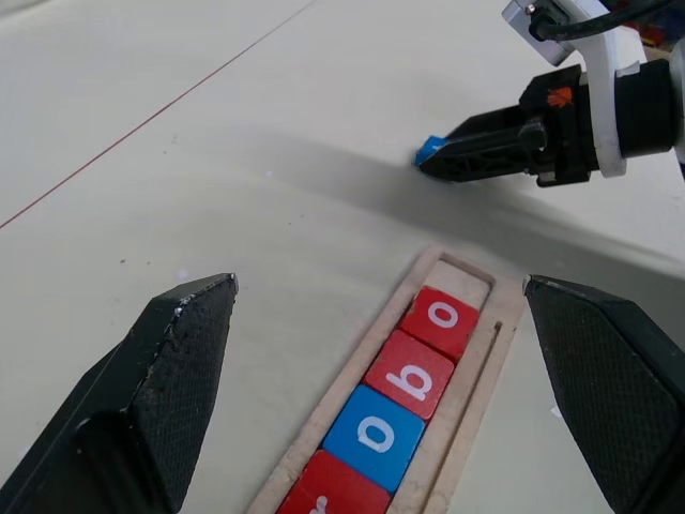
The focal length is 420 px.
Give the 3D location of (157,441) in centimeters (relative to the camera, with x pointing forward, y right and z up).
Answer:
(6.3, -2.8, -2.8)

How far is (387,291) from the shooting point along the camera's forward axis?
0.210 metres

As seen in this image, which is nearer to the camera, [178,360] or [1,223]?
[178,360]

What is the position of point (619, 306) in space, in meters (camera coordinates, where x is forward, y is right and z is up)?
(0.074, 0.049, -0.009)

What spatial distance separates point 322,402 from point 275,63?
27.4 centimetres

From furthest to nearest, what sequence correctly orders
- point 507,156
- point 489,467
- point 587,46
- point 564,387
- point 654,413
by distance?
1. point 507,156
2. point 587,46
3. point 489,467
4. point 564,387
5. point 654,413

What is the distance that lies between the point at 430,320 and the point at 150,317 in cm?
14.8

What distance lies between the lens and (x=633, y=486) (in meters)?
0.066

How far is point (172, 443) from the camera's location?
6.7 cm

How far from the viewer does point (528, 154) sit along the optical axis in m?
0.227

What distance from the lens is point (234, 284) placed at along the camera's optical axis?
0.336ft

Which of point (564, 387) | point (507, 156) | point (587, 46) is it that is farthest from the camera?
point (507, 156)

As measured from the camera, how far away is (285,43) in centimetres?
35.9

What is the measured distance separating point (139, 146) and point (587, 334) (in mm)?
256

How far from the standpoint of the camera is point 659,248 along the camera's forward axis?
0.855 ft

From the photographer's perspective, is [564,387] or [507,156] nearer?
[564,387]

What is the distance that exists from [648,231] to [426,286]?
16.9 centimetres

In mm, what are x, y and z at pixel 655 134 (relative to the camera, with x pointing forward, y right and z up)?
(199, 149, 59)

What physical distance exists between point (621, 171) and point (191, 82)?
279 millimetres

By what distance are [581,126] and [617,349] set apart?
18.0 centimetres

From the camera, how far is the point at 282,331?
18.7 centimetres

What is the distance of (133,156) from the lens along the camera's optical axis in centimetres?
24.6

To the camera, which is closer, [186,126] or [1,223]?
[1,223]
